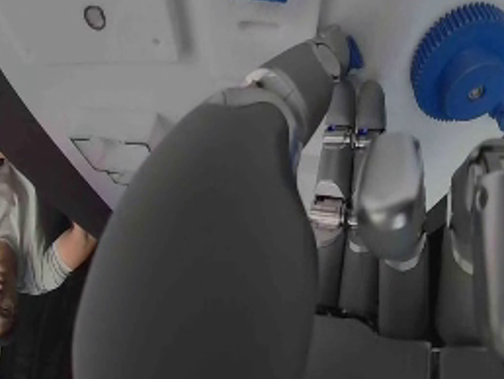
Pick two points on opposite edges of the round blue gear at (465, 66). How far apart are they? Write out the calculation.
Actual span ≈ 4.9 cm
Opposite edges: (465, 4), (465, 120)
Span in the image = 120 − 4 = 116 px
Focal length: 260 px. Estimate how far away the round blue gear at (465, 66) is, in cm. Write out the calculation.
Depth = focal length × actual span ÷ span in the image = 260 × 4.9 ÷ 116 = 11.0 cm
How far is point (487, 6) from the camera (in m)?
0.093
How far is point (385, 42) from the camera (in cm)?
11.8
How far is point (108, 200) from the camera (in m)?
0.273
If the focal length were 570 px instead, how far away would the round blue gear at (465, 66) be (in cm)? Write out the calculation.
Depth = focal length × actual span ÷ span in the image = 570 × 4.9 ÷ 116 = 24.1 cm
